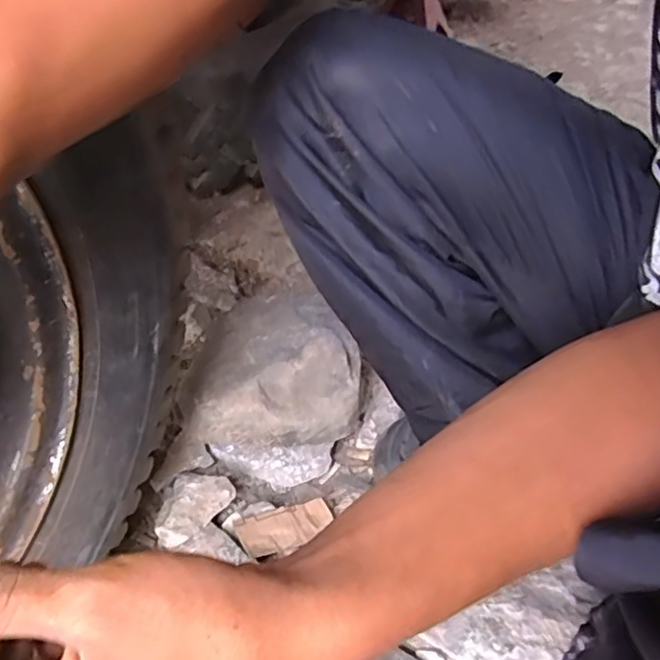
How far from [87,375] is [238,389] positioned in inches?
8.31

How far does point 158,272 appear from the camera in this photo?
460mm

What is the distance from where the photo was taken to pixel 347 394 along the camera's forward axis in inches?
25.82

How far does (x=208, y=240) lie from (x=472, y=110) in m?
0.69

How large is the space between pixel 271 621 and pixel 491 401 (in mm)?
148

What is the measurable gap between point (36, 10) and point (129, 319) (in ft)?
0.76

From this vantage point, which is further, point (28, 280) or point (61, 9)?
point (28, 280)

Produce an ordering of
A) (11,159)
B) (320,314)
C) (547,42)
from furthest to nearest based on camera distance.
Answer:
(547,42)
(320,314)
(11,159)

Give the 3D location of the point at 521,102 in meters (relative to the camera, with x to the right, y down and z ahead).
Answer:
(0.129, -0.153, 0.449)

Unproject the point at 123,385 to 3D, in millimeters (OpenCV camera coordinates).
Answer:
(-159, 43, 465)

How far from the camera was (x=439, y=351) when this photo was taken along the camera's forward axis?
496mm

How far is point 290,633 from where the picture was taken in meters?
0.19

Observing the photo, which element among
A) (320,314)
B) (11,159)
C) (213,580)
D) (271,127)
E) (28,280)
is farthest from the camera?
(320,314)

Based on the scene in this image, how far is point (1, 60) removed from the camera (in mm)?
242

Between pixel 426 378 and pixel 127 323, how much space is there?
0.789 ft

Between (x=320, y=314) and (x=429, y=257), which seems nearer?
(x=429, y=257)

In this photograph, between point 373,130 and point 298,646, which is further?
point 373,130

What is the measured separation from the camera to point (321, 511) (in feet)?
2.09

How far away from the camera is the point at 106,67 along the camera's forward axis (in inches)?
10.58

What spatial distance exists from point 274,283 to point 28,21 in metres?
0.72

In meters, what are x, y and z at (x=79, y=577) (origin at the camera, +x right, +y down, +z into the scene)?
(-0.079, 0.078, 0.185)

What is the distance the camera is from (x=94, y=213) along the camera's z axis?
0.39 metres

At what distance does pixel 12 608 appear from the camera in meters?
0.18
